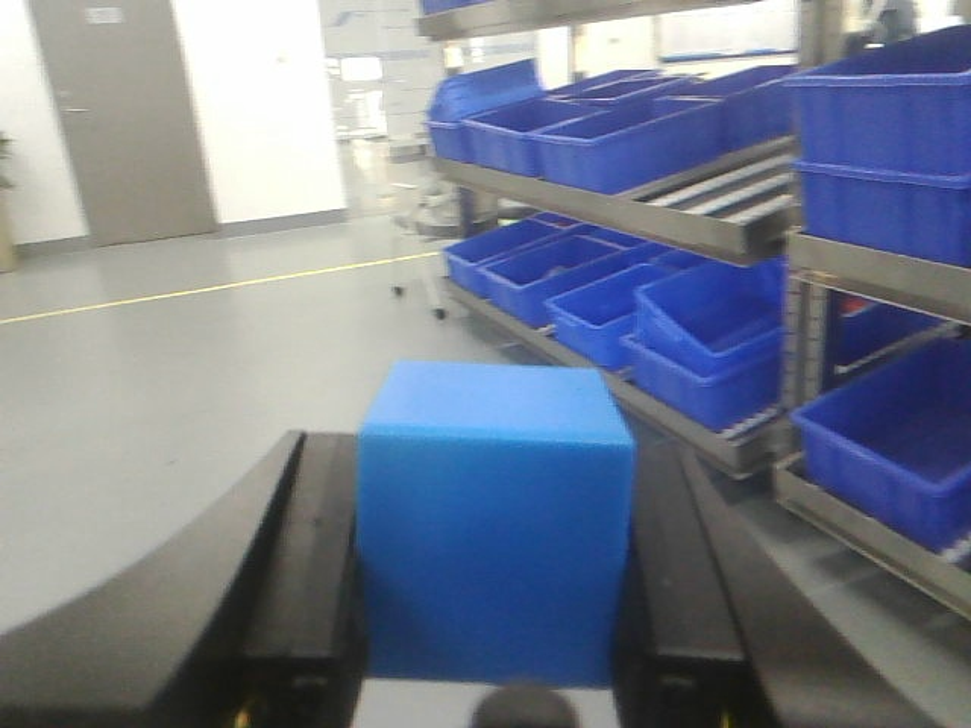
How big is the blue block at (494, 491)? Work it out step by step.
True span ≈ 4.2 cm
Edge pixels: (486, 680), (500, 366)
Span in pixels = sqrt((500 - 486)^2 + (680 - 366)^2) = 314 px
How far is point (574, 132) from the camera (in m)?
2.160
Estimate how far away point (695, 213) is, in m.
1.645
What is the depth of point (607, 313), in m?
2.310
